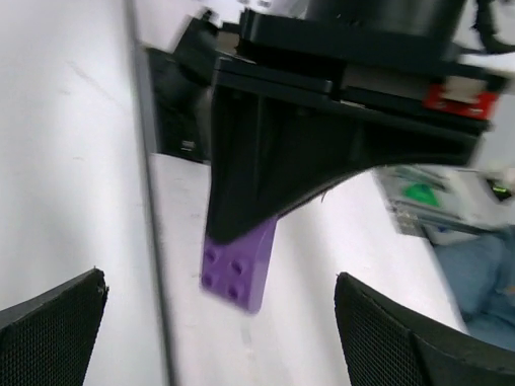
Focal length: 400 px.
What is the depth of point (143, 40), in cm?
58.5
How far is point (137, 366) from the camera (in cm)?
35.9
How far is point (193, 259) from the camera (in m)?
0.45
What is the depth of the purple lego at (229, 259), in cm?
20.3
